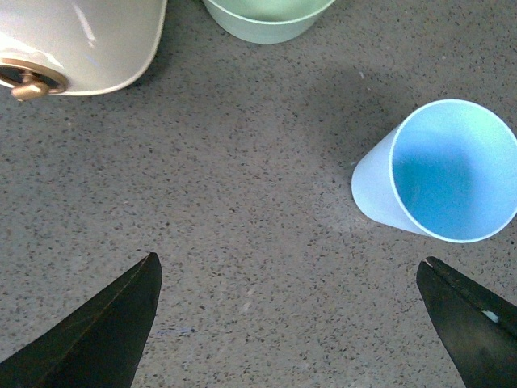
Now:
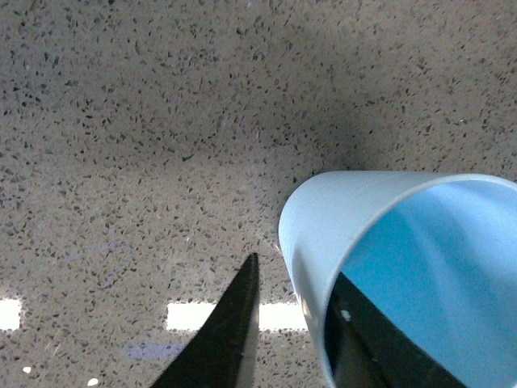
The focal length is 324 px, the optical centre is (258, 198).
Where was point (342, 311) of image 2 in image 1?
on the gripper
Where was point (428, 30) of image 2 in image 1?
out of view
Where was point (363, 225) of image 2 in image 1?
moved
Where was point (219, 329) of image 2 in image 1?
on the gripper
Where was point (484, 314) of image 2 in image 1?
out of view
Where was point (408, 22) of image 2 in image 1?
out of view
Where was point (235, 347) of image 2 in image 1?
on the gripper
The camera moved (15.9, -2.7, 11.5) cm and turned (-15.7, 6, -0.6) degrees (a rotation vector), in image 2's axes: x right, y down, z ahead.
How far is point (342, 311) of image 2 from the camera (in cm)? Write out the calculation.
In image 1: it moves with the camera, so can't triangulate
Depth: about 7.7 cm
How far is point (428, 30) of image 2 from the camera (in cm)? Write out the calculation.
In image 1: out of view, so can't triangulate
Depth: about 15.9 cm
